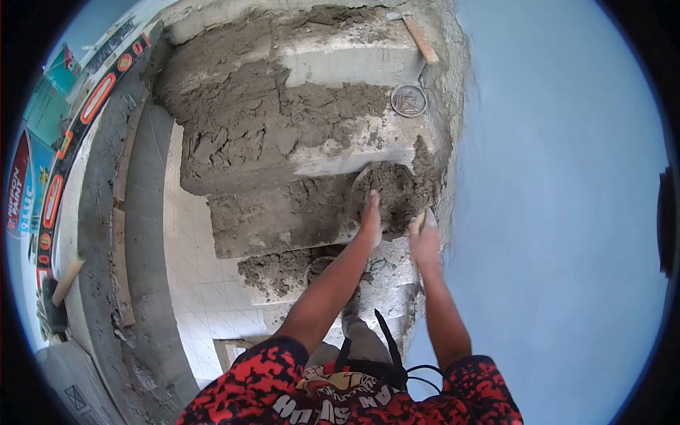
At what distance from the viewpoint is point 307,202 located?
0.851 m

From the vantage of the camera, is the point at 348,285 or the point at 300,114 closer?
the point at 348,285

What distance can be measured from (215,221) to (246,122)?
462mm

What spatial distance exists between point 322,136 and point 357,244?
14.04 inches

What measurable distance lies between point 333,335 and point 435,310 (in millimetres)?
1182

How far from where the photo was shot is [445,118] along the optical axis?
0.572 meters

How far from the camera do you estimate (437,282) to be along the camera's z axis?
16.46 inches

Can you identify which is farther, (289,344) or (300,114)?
(300,114)

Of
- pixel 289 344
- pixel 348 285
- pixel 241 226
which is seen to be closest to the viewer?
pixel 289 344

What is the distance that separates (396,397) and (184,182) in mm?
809

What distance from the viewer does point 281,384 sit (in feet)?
0.669

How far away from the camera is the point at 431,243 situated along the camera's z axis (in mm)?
446

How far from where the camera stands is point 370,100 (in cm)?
65.8

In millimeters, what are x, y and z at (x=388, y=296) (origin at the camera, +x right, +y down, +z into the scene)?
(297, 463, 1266)

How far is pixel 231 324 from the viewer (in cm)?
293.8

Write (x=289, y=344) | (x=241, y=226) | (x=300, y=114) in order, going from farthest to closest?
(x=241, y=226), (x=300, y=114), (x=289, y=344)

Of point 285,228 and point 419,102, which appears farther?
point 285,228

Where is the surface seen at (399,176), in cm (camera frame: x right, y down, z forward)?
(18.6, -14.1, 65.8)

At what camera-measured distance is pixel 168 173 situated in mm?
2851

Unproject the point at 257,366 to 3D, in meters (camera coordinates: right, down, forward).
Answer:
(-0.101, 0.176, 0.210)

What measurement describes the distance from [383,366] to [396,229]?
42.1cm

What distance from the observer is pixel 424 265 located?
0.444 meters

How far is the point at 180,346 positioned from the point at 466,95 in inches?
41.05
